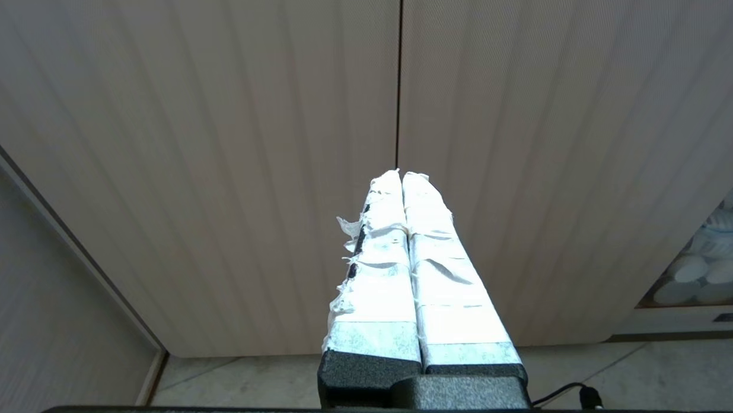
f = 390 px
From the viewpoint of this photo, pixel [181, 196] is 45 centimetres away.
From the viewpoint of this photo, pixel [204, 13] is 32 centimetres away.
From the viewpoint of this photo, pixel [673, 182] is 45 centimetres away.
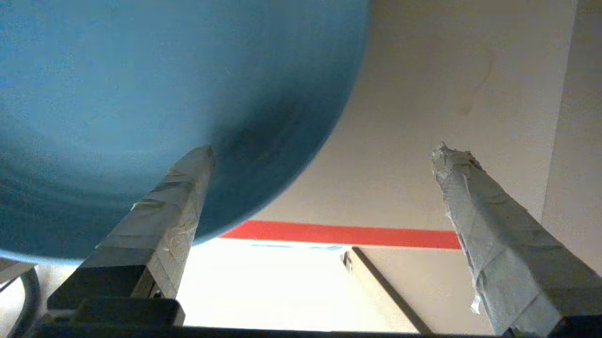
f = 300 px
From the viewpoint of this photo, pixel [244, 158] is 13 centimetres away.
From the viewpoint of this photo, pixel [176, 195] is 9 centimetres away.
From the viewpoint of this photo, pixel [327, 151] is 14 centimetres away.
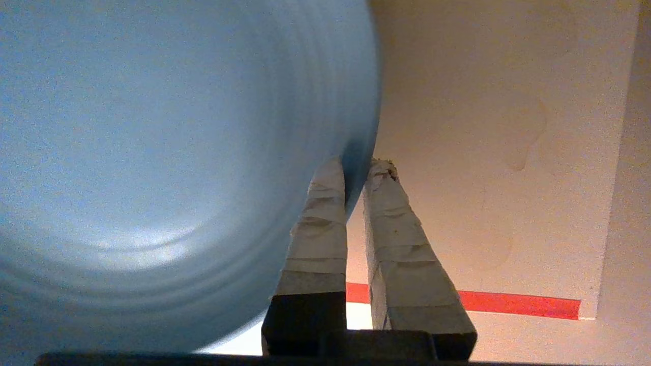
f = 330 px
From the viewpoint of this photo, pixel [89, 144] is 17 centimetres away.
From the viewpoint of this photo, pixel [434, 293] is 7 centimetres away.
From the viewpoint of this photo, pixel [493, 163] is 16 centimetres away.
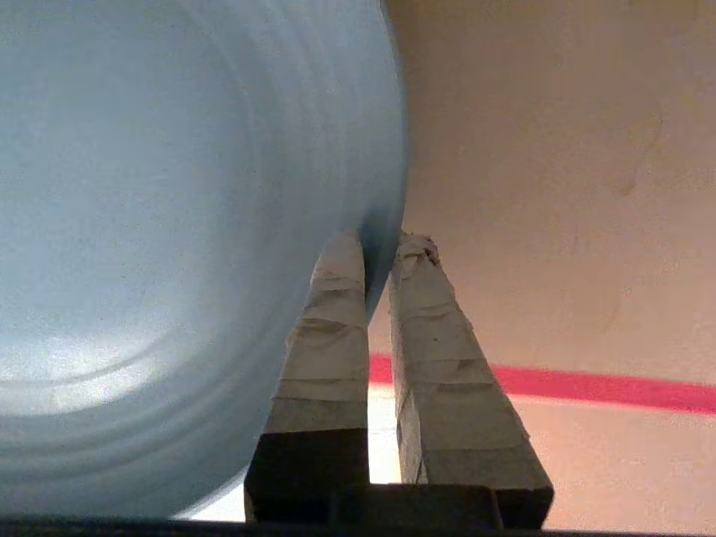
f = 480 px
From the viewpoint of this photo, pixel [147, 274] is 17 centimetres away.
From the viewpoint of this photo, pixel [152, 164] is 16 centimetres away.
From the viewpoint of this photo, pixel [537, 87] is 17 centimetres away.
